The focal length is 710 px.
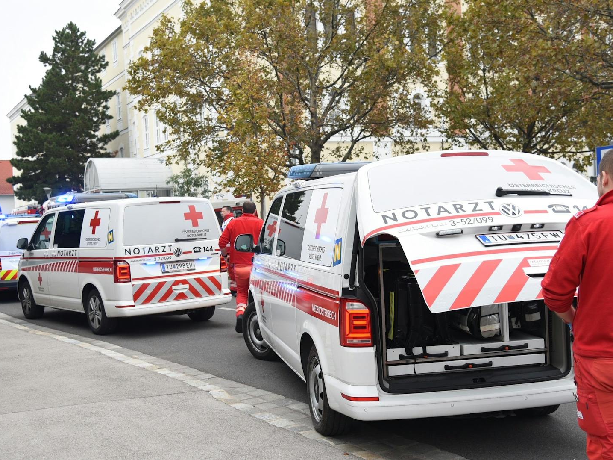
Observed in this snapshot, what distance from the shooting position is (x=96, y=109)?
55.5 meters

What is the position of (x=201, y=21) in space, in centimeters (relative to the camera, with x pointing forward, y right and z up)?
(2658, -395, 783)

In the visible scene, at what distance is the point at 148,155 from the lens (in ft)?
166

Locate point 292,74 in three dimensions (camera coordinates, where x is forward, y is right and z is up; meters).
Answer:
(25.45, -0.49, 5.59)

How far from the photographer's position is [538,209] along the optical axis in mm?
4734

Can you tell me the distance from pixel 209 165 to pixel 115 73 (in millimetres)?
35611

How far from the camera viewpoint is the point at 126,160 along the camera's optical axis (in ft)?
126

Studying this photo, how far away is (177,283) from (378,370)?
6.41 m

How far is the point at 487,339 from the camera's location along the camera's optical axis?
5222 millimetres

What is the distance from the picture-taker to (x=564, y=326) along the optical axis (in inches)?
196

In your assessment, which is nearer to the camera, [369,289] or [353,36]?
[369,289]

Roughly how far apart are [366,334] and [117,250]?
20.9 feet

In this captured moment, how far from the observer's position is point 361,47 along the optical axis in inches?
1010

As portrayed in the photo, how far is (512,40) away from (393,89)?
755 centimetres

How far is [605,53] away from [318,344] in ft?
48.7

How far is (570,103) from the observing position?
67.0ft

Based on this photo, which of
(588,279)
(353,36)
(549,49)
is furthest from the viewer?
(353,36)

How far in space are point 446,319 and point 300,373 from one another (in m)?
1.39

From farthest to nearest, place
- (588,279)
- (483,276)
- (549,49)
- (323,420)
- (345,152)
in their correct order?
(345,152)
(549,49)
(323,420)
(483,276)
(588,279)

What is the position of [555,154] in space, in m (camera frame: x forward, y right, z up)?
(29.41, 10.27, 3.09)

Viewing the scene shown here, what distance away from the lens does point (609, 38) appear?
1893cm

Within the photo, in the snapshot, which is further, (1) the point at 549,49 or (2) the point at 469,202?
(1) the point at 549,49

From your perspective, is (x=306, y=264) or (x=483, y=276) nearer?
(x=483, y=276)
